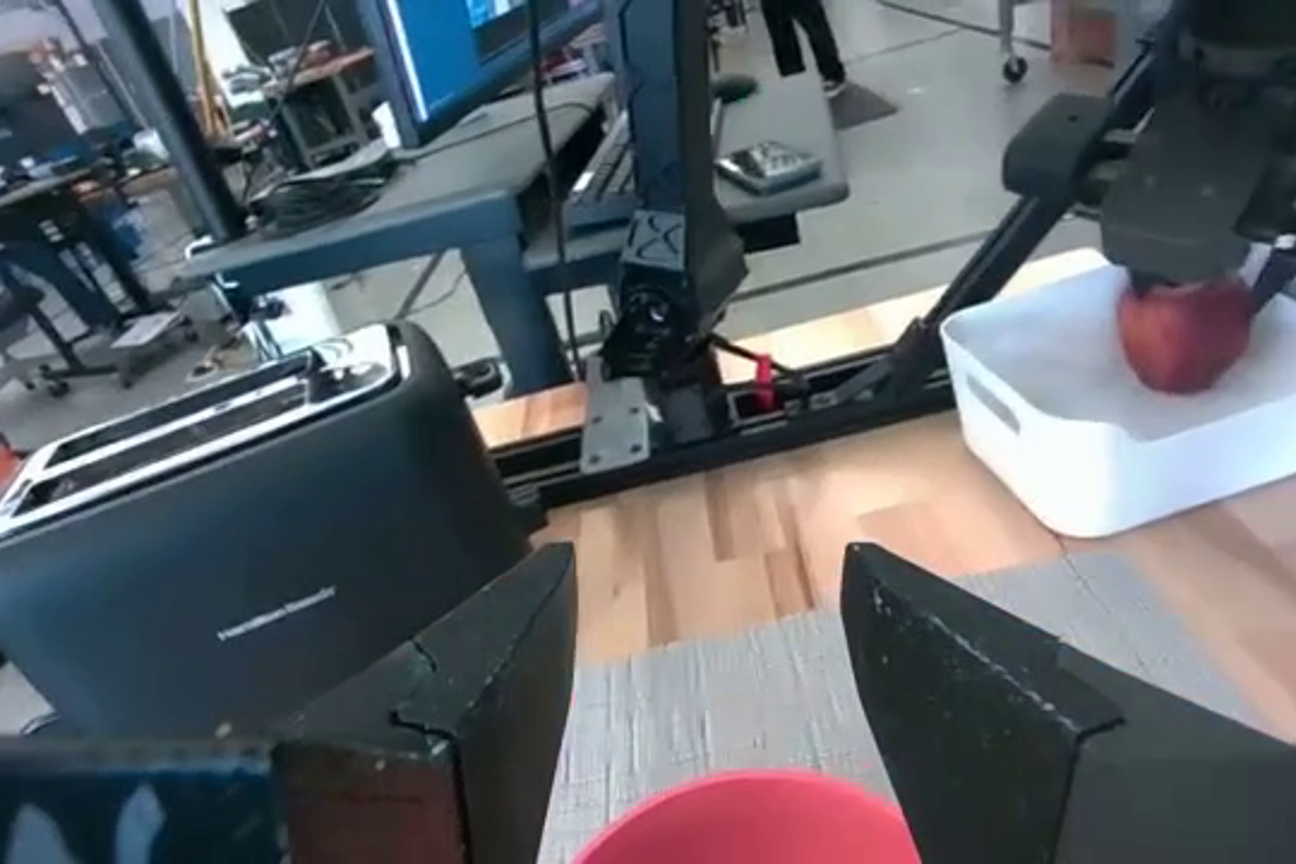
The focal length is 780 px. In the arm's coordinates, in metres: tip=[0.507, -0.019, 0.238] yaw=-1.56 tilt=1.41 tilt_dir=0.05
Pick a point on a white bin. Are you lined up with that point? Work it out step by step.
White bin: at (1110, 454)
Spot straight below the gripper: below the picture
Gap right in the picture ≈ 0.176 m
Gap up in the picture ≈ 0.232 m
Picture right, in the arm's axes = (cos(yaw), sin(yaw)) = (cos(-1.56), sin(-1.56)) = (0.011, -1.000)
Picture up, in the arm's axes = (-sin(yaw), cos(yaw)) = (1.000, 0.011)
Move = gap right · picture right + gap up · picture up = 0.176 · (0.011, -1.000) + 0.232 · (1.000, 0.011) = (0.234, -0.173) m
Goal = tip + move = (0.507, -0.019) + (0.234, -0.173) = (0.741, -0.192) m
Distance to move = √(0.234² + (-0.173)²) = 0.291 m
Lined up (within 0.02 m)? 0.291 ≥ 0.02, so no
